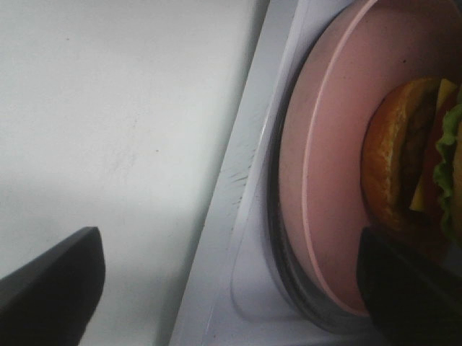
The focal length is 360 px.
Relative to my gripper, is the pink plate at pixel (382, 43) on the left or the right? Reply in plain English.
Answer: In this image, the pink plate at pixel (382, 43) sits on the gripper's right.
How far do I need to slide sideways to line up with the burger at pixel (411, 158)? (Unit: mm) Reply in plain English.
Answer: The lateral shift required before the jaws line up with the burger at pixel (411, 158) is 113 mm right.
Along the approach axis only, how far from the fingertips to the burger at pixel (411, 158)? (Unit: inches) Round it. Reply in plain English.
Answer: Counting only the direction the gripper points, the burger at pixel (411, 158) is ahead of the jaw tips by 4 in.
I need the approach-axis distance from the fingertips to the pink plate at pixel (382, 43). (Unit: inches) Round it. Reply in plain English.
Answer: Ignoring sideways offset, the pink plate at pixel (382, 43) is ahead of the fingertips along the approach axis by 6 in.
